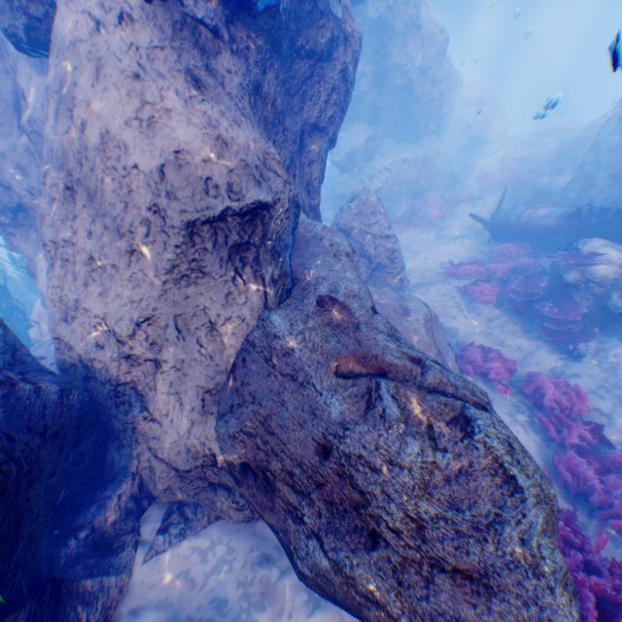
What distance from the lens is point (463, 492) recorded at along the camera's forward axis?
2824 mm

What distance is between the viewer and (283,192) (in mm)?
4695

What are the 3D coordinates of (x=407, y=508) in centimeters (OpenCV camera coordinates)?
(90, 183, 288)

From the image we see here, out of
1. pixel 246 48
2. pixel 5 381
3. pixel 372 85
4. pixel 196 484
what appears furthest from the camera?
pixel 372 85

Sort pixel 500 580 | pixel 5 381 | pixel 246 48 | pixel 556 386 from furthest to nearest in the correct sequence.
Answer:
pixel 556 386
pixel 246 48
pixel 5 381
pixel 500 580

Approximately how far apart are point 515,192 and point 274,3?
59.1 feet

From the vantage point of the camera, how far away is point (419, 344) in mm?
7543

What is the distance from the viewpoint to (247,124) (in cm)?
482

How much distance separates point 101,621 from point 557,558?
4696mm

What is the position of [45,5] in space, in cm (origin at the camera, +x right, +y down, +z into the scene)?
(-456, -524, 534)

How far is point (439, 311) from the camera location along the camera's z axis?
11188mm

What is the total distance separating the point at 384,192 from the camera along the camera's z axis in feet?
60.5

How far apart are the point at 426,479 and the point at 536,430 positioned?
18.5 feet

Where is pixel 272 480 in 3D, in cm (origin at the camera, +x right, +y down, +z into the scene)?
(-45, 198, 363)

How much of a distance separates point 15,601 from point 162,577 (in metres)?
1.52

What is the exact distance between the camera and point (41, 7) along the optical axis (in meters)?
5.36

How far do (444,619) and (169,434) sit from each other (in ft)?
12.3

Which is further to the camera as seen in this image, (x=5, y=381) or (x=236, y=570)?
(x=236, y=570)

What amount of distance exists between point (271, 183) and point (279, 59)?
350 cm

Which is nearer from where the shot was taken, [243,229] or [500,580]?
[500,580]

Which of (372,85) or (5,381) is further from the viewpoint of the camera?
(372,85)

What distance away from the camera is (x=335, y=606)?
395 centimetres

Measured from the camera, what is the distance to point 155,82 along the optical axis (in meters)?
4.25
